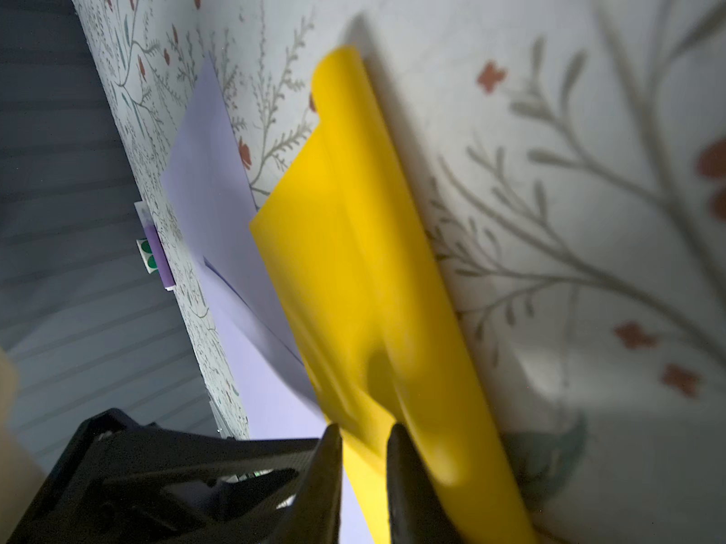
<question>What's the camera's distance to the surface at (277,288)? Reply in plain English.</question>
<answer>The range from the camera to the surface at (277,288) is 14.2 cm.</answer>
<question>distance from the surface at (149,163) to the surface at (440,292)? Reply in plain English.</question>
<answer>In the real scene, the surface at (149,163) and the surface at (440,292) are separated by 37.4 cm, point to point.</answer>
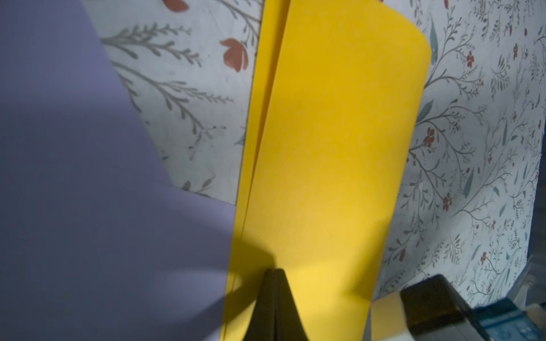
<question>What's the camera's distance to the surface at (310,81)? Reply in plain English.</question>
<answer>The range from the camera to the surface at (310,81) is 9.0 cm.</answer>
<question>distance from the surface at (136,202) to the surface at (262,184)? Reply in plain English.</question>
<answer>In the real scene, the surface at (136,202) and the surface at (262,184) are separated by 4.8 cm, point to point.</answer>
